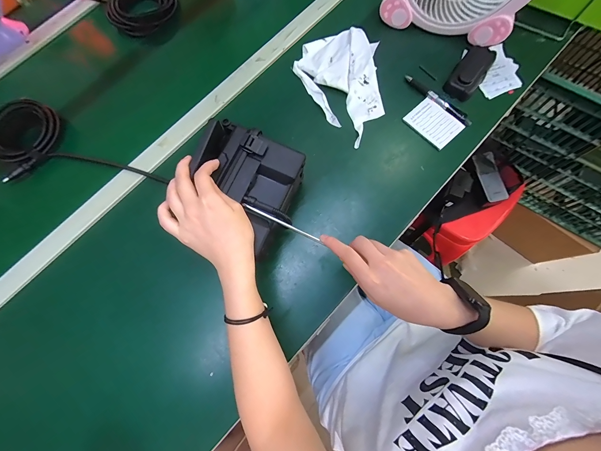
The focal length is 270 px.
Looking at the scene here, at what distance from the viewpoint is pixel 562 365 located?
25.5 centimetres

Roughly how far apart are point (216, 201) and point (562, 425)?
34.9cm

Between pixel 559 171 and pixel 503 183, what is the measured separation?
189 mm

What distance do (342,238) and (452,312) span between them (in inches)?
7.35

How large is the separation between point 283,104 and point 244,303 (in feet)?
1.249

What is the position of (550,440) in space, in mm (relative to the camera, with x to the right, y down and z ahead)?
(174, 150, 189)

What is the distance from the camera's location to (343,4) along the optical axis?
515 millimetres

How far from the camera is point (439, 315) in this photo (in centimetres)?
30.9

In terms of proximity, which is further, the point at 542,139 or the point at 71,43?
the point at 71,43

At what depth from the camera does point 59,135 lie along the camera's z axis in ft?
1.702

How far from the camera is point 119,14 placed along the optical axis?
1.879ft

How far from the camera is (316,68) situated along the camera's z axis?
1.661 feet

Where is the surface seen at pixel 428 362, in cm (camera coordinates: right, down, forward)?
(18.7, 20.1, 39.6)

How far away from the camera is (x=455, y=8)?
0.470 meters

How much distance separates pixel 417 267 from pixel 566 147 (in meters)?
0.637

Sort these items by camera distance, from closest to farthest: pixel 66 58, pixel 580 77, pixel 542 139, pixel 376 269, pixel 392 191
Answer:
1. pixel 376 269
2. pixel 392 191
3. pixel 542 139
4. pixel 66 58
5. pixel 580 77

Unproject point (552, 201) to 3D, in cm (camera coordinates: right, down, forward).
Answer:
(73.1, -6.9, 79.0)

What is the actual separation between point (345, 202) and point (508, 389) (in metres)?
0.307

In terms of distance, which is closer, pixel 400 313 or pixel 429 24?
pixel 400 313

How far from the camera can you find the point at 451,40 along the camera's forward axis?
0.516 m

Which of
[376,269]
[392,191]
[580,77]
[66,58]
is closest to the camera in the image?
[376,269]

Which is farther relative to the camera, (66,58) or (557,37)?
(66,58)

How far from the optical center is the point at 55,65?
696 mm
